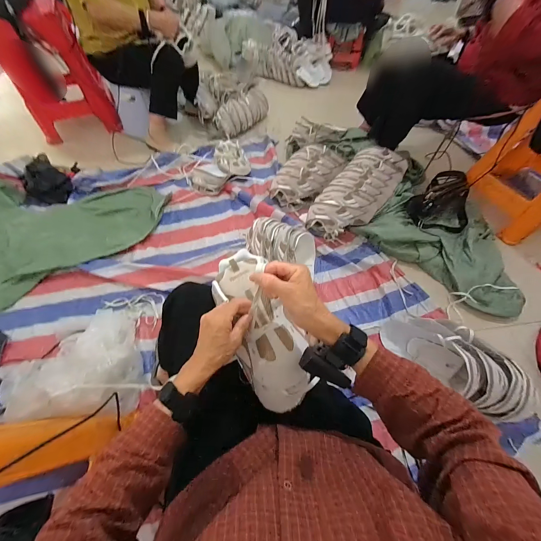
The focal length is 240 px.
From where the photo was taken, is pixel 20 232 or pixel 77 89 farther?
pixel 77 89

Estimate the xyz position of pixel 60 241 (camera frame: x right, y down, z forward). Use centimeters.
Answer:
(-80.5, -11.2, 92.4)

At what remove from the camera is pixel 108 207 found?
1042mm

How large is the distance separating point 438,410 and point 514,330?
856 millimetres

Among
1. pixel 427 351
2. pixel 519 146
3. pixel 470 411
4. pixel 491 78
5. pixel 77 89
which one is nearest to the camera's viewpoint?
pixel 470 411

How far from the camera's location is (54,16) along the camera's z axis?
106.0cm

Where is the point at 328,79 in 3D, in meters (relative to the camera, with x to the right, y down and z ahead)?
(0.407, -1.345, 1.691)

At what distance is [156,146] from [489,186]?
5.154ft

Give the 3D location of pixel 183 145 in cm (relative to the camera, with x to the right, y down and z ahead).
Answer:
(-46.8, -67.4, 129.6)

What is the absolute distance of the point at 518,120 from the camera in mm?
882

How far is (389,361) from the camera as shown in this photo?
29.6 centimetres

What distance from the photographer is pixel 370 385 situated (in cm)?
30.2

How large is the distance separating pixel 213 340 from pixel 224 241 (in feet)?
2.281

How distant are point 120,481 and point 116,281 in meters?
0.776

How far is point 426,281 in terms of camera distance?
2.958 ft

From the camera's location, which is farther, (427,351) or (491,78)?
(491,78)

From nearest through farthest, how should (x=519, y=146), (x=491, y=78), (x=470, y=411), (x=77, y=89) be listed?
1. (x=470, y=411)
2. (x=491, y=78)
3. (x=519, y=146)
4. (x=77, y=89)

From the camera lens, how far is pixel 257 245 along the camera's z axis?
857 millimetres

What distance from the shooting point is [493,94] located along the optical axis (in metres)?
0.912

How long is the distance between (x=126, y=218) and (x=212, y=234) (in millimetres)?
359

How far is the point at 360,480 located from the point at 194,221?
3.271 ft

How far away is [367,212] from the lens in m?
0.958

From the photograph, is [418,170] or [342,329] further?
[418,170]
